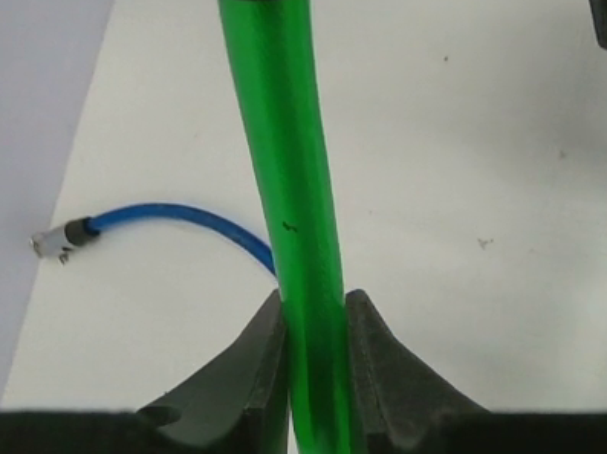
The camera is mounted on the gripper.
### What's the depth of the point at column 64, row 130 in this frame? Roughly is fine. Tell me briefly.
Approximately 58 centimetres.

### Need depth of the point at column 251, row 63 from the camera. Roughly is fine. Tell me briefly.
Roughly 9 centimetres.

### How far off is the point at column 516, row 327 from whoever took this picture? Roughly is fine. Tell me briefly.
Looks like 30 centimetres.

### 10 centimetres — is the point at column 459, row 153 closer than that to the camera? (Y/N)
N.

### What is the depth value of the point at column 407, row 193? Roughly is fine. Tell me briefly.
The camera is 35 centimetres from the point at column 407, row 193.

